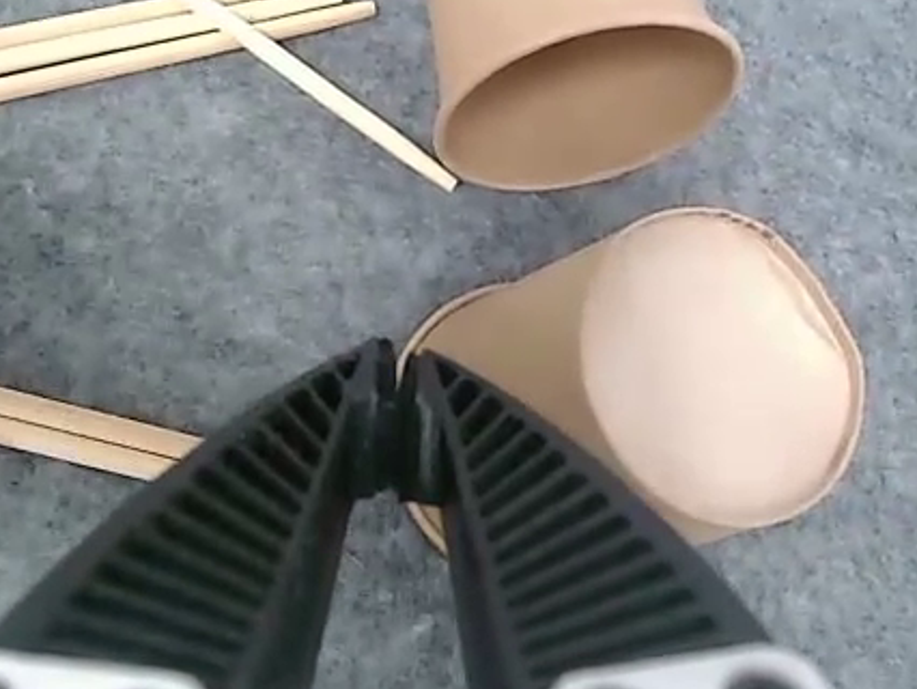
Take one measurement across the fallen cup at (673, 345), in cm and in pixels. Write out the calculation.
Physical span ≈ 6.0 cm
Edge pixels: (552, 263), (848, 464)
Span in pixels = √((848 − 552)² + (464 − 263)²) = 358 px
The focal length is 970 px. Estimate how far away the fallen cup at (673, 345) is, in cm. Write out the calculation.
Depth = focal length × physical span ÷ span in pixels = 970 × 6.0 ÷ 358 = 16.3 cm
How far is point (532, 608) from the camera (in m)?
0.088
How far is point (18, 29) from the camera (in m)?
0.234
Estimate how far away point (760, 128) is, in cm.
28.9
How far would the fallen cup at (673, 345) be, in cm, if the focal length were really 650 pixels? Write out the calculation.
Depth = focal length × physical span ÷ span in pixels = 650 × 6.0 ÷ 358 = 10.9 cm
